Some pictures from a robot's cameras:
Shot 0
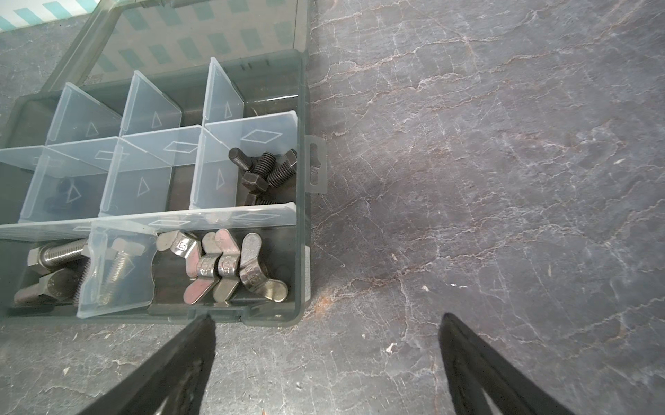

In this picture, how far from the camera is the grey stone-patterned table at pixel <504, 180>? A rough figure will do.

187 mm.

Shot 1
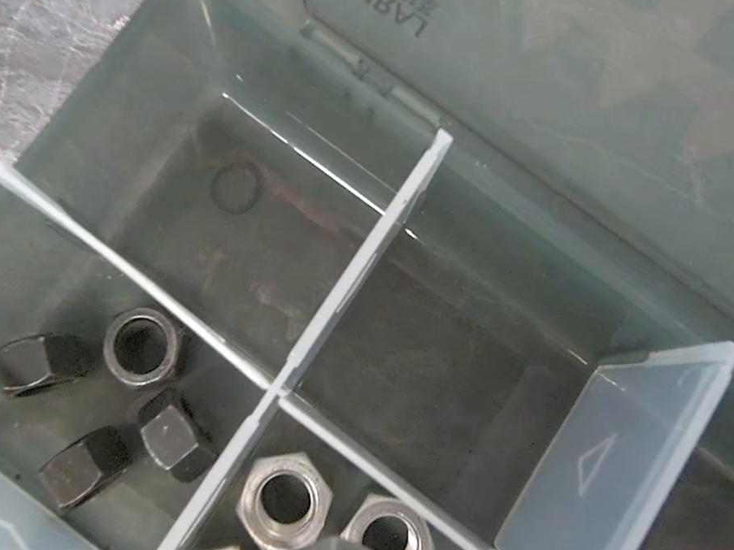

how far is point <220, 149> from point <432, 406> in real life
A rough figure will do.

99 mm.

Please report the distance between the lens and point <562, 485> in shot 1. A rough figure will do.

142 mm.

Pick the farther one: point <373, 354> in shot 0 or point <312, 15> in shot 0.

Point <312, 15> in shot 0.

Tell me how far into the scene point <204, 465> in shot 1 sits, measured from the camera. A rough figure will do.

144 mm.

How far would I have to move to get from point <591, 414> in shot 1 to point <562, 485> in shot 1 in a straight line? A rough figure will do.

21 mm.

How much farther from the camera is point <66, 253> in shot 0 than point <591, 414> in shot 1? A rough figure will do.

57 mm.

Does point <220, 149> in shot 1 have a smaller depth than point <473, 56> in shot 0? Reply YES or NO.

YES.

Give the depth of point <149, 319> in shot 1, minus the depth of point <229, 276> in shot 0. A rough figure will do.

-35 mm.

